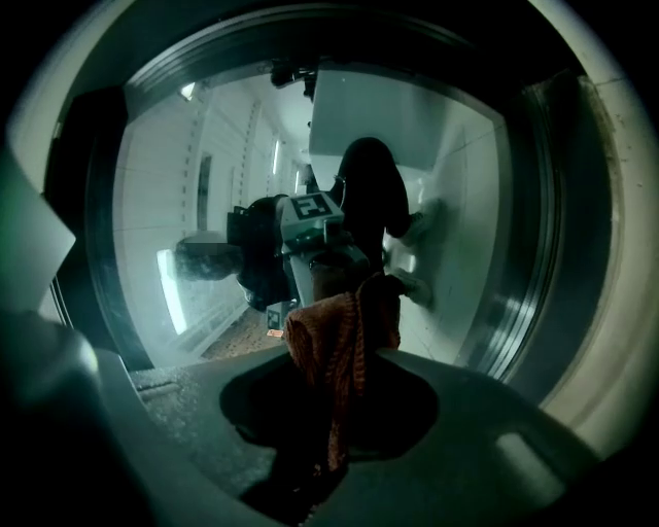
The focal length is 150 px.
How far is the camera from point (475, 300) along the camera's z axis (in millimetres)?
366

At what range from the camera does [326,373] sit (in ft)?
0.24

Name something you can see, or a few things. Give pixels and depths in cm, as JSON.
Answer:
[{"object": "bunched reddish cloth", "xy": [335, 335], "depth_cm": 8.1}]

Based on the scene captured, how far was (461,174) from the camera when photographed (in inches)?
15.91

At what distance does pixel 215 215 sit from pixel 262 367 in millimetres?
3406

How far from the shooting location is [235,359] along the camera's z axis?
6.0 cm

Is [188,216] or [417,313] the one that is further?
[188,216]

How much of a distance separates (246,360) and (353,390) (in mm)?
57

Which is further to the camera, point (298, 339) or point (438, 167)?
point (438, 167)

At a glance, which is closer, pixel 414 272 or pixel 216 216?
pixel 414 272

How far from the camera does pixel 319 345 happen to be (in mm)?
75

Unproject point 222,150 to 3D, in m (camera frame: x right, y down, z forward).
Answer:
(-2.174, -2.266, 2.345)

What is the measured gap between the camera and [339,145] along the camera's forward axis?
55.7 centimetres

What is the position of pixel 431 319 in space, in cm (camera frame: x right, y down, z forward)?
(41.7, 23.3, 56.1)

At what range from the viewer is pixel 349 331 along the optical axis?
0.08m

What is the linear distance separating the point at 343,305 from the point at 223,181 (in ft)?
12.10

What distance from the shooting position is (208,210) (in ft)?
7.61

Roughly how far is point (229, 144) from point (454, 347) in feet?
14.14
